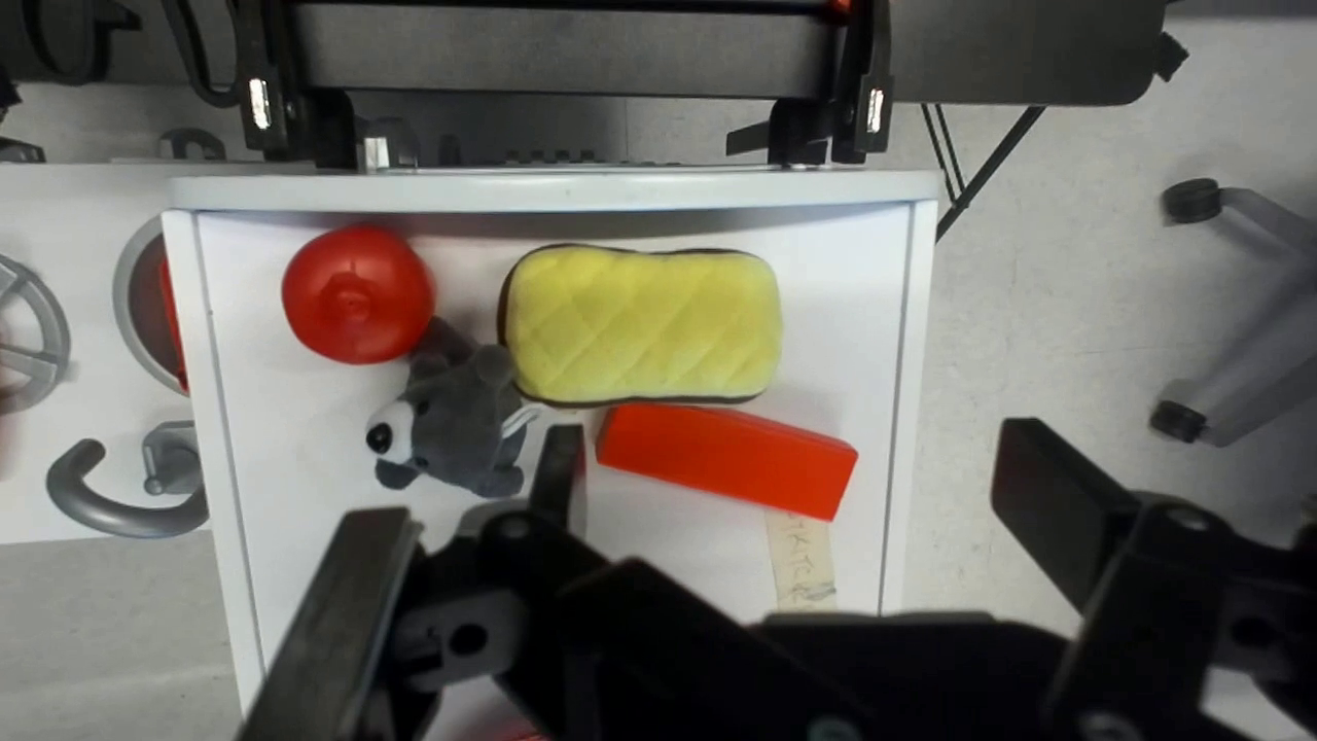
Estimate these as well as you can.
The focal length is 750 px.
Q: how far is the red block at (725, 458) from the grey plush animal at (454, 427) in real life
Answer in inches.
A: Somewhere around 3.9 inches.
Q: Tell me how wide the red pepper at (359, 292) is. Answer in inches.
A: That'd be about 1.6 inches.
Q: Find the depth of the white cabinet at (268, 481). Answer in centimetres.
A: That's 26.0 centimetres.
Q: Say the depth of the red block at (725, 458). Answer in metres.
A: Depth: 0.269 metres.
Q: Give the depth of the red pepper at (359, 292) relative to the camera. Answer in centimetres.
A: About 20.6 centimetres.
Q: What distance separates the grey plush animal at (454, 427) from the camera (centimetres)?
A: Roughly 21.5 centimetres from the viewpoint.
